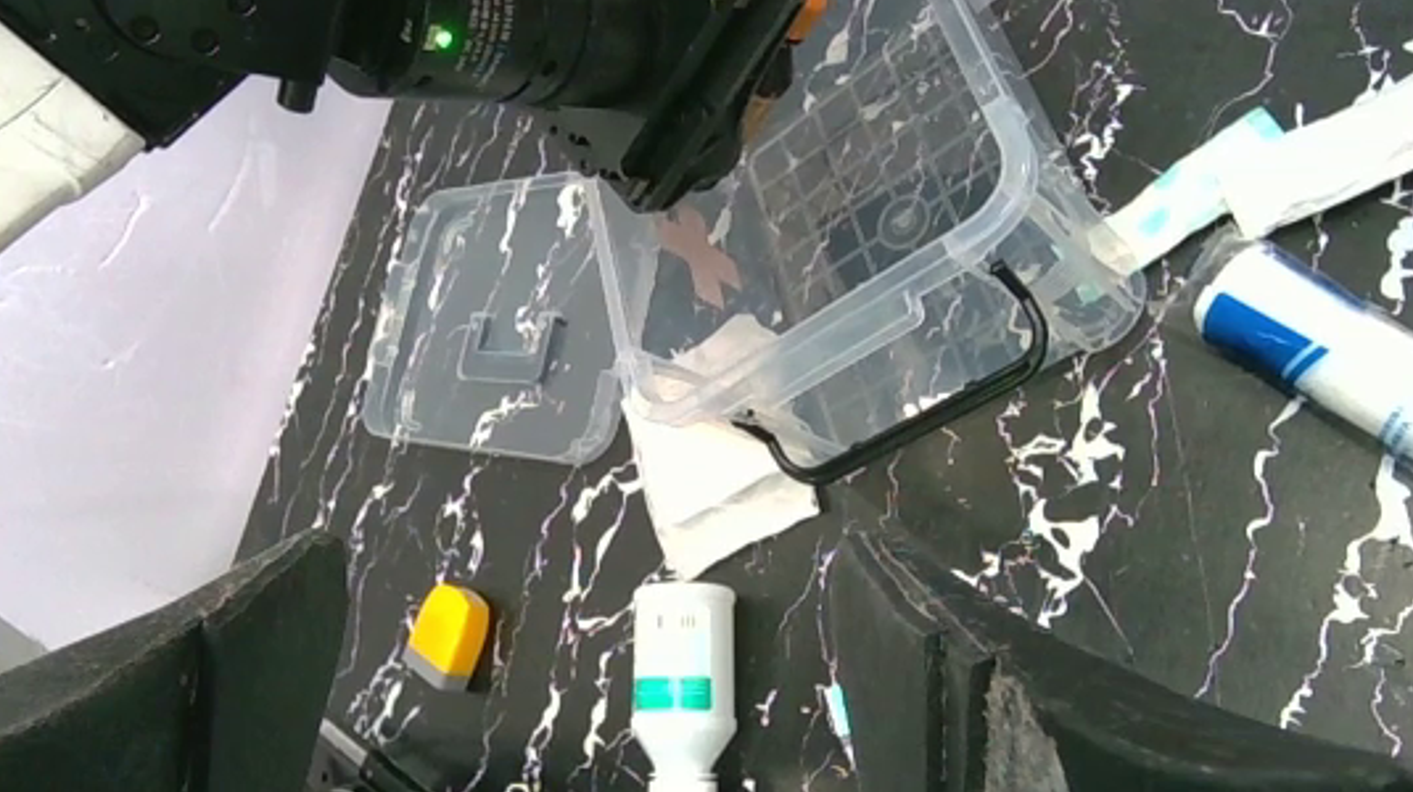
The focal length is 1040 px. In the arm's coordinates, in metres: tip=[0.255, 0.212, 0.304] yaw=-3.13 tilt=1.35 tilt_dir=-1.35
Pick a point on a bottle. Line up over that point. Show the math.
Bottle: pixel (685, 621)
Going straight down, the gripper lands at: (1184, 715)
Gap right in the picture: about -0.180 m
Gap up in the picture: about 0.053 m
Picture right, in the arm's axes = (cos(yaw), sin(yaw)) = (cos(-3.13), sin(-3.13)) = (-1.000, -0.012)
Picture up, in the arm's axes = (-sin(yaw), cos(yaw)) = (0.012, -1.000)
Move = gap right * picture right + gap up * picture up = -0.180 * (-1.000, -0.012) + 0.053 * (0.012, -1.000) = (0.181, -0.051) m
Target = tip + move = (0.255, 0.212) + (0.181, -0.051) = (0.436, 0.161) m
Length of the move = sqrt(0.181^2 + (-0.051)^2) = 0.188 m
Lined up before the move (within 0.02 m)? 0.188 >= 0.02, so no
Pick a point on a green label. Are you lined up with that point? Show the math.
Green label: pixel (656, 693)
Going straight down, the gripper lands at: (1184, 715)
Gap right in the picture: about -0.195 m
Gap up in the picture: about 0.023 m
Picture right, in the arm's axes = (cos(yaw), sin(yaw)) = (cos(-3.13), sin(-3.13)) = (-1.000, -0.012)
Picture up, in the arm's axes = (-sin(yaw), cos(yaw)) = (0.012, -1.000)
Move = gap right * picture right + gap up * picture up = -0.195 * (-1.000, -0.012) + 0.023 * (0.012, -1.000) = (0.195, -0.021) m
Target = tip + move = (0.255, 0.212) + (0.195, -0.021) = (0.450, 0.191) m
Length of the move = sqrt(0.195^2 + (-0.021)^2) = 0.196 m
Lined up (within 0.02 m)? 0.196 >= 0.02, so no
